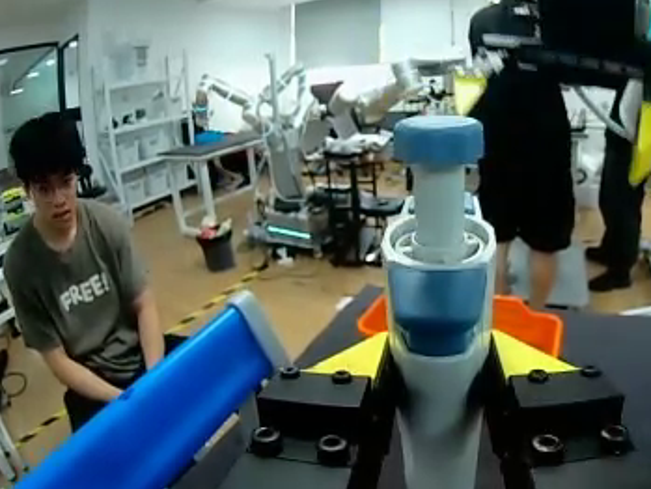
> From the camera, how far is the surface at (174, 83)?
The surface at (174, 83) sits about 455.8 centimeters away.
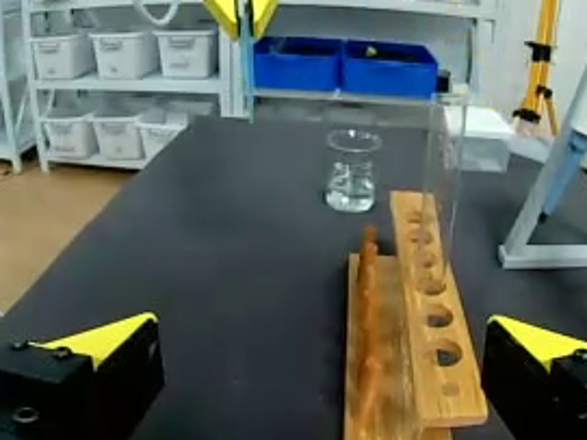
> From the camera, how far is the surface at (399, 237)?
The surface at (399, 237) sits about 33.6 centimeters away.
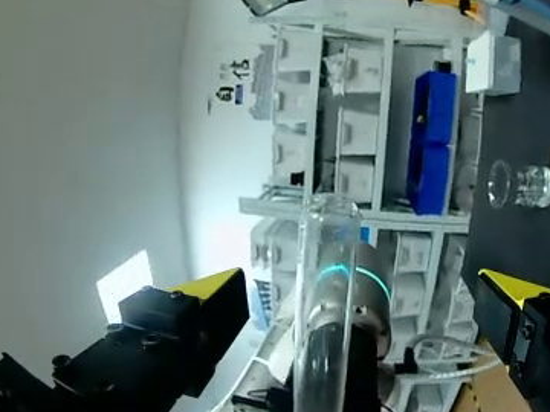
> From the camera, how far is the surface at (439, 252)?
The surface at (439, 252) sits about 184.6 centimeters away.
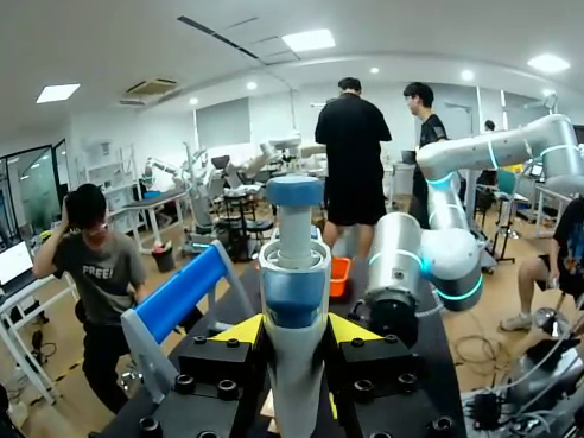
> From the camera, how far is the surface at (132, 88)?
The surface at (132, 88) sits about 305.6 centimeters away.
